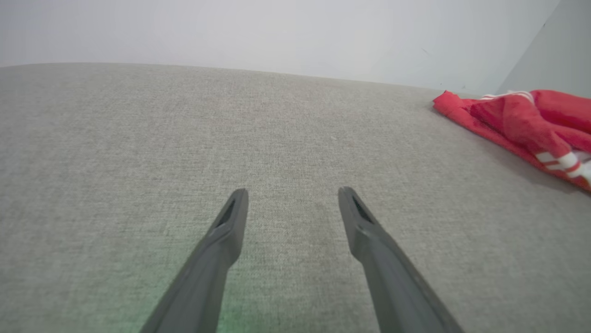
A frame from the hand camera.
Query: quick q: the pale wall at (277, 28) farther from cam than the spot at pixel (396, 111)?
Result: Yes
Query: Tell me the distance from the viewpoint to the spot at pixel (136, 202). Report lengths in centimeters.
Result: Approx. 12.7 cm
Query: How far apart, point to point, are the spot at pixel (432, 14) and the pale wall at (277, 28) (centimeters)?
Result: Approx. 32.1 cm
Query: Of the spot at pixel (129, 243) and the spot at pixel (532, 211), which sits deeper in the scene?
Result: The spot at pixel (532, 211)
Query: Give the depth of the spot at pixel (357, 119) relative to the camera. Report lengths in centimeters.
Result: Approx. 22.1 cm
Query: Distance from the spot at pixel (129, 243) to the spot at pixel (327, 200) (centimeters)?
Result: Approx. 10.8 cm
